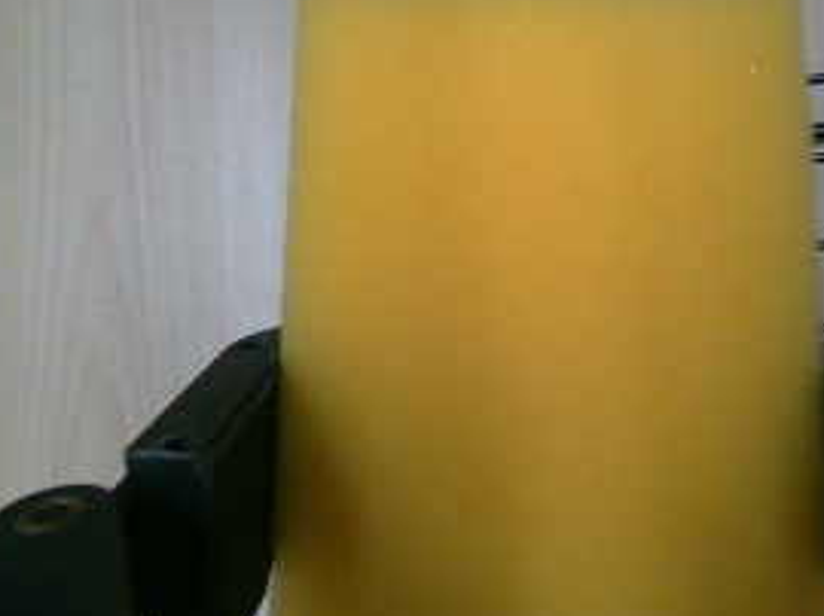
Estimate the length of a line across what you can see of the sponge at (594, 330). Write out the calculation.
Real size: about 6.6 cm
Edges: (285, 330), (819, 330)
Size in pixels = 819 - 285 = 534 px
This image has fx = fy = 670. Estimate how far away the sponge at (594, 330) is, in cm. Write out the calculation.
Depth = focal length * real size / size in pixels = 670 * 6.6 / 534 = 8.3 cm
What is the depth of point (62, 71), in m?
0.191
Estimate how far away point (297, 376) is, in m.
0.081
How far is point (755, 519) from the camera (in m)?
0.077
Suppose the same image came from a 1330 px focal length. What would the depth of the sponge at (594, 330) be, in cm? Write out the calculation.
Depth = focal length * real size / size in pixels = 1330 * 6.6 / 534 = 16.4 cm
